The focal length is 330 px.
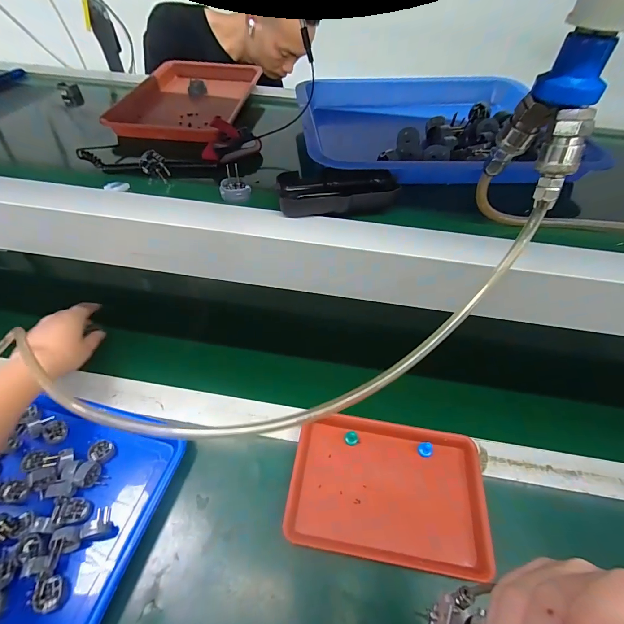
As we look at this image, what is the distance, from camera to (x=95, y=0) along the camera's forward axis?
0.699 metres

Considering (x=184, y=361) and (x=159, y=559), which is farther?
(x=184, y=361)

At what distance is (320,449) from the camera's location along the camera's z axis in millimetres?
452

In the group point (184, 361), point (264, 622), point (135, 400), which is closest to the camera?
point (264, 622)

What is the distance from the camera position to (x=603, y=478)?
43.9 cm

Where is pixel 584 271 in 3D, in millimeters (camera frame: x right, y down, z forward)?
(535, -81, 636)

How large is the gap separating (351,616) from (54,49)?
1.488 m

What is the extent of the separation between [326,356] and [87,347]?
1.750 feet

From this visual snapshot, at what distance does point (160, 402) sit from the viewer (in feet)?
1.625

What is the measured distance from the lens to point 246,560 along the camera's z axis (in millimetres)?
390

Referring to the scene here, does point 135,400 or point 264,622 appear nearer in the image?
point 264,622

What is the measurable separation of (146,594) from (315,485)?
0.208 metres

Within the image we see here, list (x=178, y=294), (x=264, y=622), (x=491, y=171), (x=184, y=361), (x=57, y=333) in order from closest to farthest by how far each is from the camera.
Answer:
(x=491, y=171) → (x=264, y=622) → (x=57, y=333) → (x=184, y=361) → (x=178, y=294)

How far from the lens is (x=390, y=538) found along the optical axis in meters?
0.394

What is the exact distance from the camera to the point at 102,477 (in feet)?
1.392

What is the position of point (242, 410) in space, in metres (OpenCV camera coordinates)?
(-0.103, 0.144, 0.484)

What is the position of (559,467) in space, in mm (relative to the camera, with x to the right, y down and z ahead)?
(341, 214, 450)

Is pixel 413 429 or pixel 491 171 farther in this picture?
pixel 413 429

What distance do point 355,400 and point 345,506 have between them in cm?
25.6

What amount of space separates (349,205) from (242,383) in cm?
41.2

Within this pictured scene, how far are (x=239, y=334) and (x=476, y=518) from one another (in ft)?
2.103

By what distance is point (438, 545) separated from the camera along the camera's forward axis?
1.278ft

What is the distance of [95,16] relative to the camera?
71.4 cm
